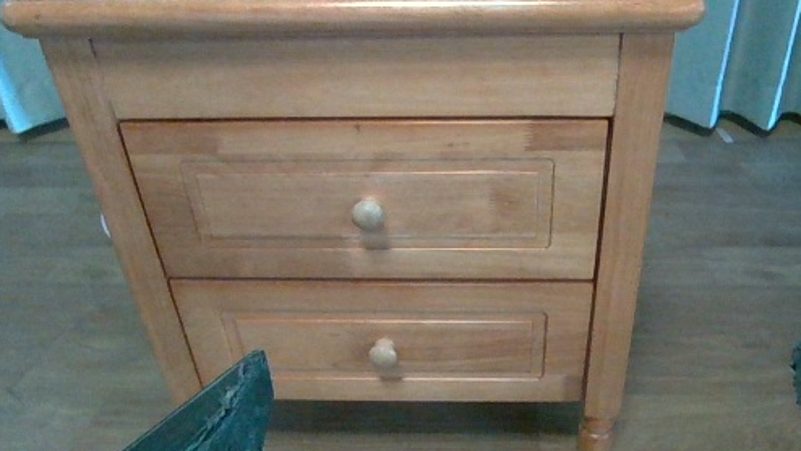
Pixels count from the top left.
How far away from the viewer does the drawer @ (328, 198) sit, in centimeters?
Estimated at 50.7 cm.
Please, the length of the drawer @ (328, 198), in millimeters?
363 mm or so.
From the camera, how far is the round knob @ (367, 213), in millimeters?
499 mm, roughly.
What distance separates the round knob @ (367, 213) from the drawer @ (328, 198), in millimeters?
Estimated: 35 mm.
